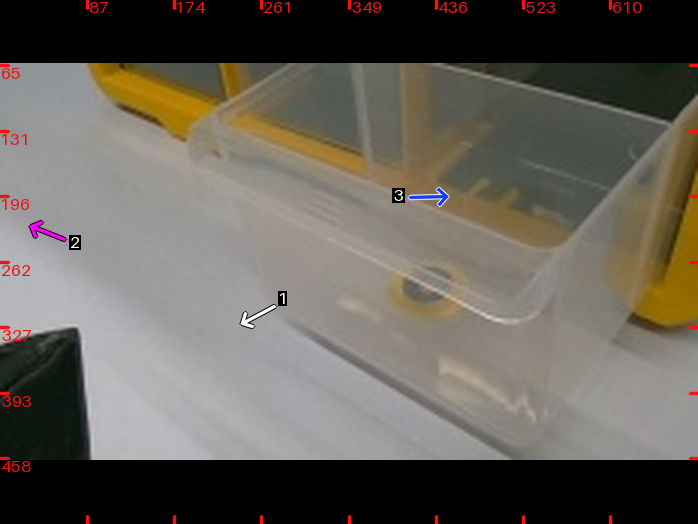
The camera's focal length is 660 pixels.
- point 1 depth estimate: 27.4 centimeters
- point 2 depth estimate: 34.9 centimeters
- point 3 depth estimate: 25.2 centimeters
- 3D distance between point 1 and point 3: 9.9 centimeters
